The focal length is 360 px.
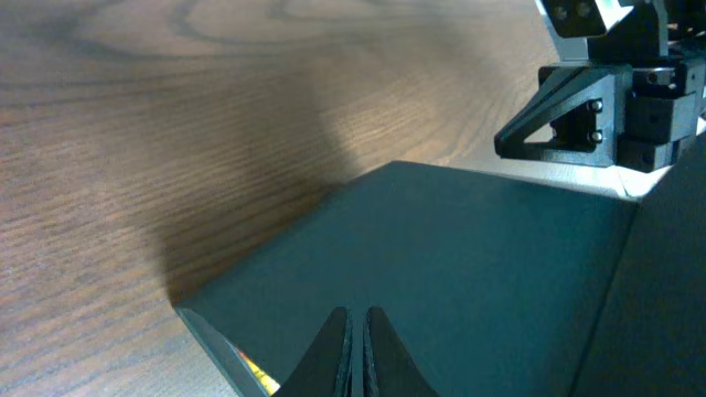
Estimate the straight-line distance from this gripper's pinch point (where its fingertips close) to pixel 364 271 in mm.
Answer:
123

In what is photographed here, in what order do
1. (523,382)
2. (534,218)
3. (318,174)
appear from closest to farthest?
1. (523,382)
2. (534,218)
3. (318,174)

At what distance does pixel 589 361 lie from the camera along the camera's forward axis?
5.60 inches

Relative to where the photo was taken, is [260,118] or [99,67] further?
[260,118]

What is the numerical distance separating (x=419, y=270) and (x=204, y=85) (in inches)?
10.11

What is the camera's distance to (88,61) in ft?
0.90

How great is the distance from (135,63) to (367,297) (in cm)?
27.1

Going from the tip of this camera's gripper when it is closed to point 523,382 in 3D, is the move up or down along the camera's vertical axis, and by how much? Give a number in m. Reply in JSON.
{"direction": "down", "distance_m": 0.036}

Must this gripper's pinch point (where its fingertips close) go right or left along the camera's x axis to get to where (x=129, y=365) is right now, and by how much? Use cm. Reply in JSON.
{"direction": "left", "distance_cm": 15.9}

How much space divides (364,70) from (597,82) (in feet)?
0.93

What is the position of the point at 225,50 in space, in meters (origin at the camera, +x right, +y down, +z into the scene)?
(-0.126, -0.144, 0.344)

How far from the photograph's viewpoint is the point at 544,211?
220mm

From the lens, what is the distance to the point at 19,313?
224mm

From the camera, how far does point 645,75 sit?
21.2cm

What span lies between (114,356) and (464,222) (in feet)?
0.84

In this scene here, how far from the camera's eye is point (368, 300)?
0.19 m

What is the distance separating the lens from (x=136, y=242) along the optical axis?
268mm

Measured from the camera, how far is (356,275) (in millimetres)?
216

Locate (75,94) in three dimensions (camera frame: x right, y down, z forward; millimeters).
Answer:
(-211, -79, 266)

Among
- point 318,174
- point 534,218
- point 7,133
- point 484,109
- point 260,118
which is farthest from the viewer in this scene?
point 484,109

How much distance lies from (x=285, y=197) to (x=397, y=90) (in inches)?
8.95

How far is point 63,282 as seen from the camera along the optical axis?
239 millimetres

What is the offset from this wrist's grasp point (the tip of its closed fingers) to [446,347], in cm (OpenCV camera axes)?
(4.0, 3.1, 6.0)

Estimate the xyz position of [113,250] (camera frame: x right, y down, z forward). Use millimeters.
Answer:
(-177, 38, 259)

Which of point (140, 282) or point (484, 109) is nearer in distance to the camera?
point (140, 282)

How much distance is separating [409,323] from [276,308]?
84 millimetres

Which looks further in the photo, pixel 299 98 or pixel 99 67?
pixel 299 98
